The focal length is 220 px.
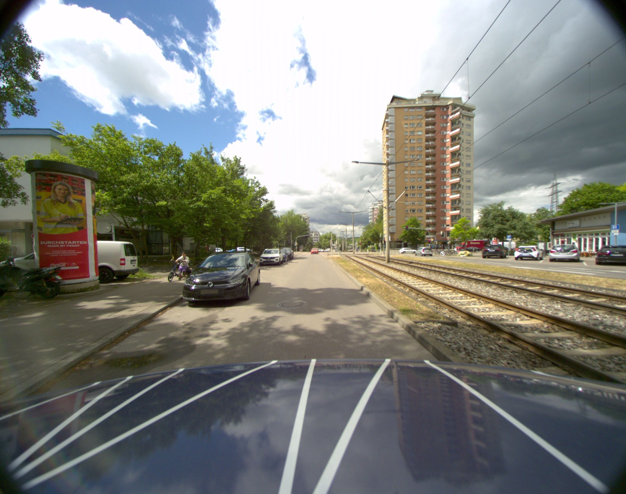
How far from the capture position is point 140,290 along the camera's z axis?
8408mm

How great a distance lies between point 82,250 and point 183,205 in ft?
26.4

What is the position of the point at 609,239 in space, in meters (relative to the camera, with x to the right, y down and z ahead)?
(34.21, -1.16, 25.47)

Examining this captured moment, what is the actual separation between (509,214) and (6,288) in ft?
168

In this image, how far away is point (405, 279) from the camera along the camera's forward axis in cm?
1131

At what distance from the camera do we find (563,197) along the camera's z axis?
46.6 metres

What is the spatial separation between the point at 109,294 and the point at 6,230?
20.0 m

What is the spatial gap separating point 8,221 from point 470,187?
104 meters

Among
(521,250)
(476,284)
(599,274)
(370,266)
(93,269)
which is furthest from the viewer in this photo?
(521,250)

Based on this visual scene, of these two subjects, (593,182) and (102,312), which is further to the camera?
(593,182)

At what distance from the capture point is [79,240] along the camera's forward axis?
23.8ft

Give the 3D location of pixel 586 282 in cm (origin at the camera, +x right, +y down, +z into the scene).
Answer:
(1047, 125, 844)

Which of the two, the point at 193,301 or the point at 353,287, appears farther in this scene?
the point at 353,287

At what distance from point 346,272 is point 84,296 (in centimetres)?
1073

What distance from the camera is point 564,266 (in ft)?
49.8

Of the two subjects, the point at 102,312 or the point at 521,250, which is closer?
the point at 102,312

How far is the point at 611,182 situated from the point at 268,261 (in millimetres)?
69939

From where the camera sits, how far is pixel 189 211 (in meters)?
16.1

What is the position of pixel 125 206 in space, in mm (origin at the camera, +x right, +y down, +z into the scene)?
(-15446, -3543, 18041)

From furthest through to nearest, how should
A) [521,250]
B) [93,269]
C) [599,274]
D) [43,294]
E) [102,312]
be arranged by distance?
[521,250]
[599,274]
[93,269]
[43,294]
[102,312]

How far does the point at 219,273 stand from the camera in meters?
6.56

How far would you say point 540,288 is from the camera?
831cm

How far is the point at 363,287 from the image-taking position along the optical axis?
7804mm
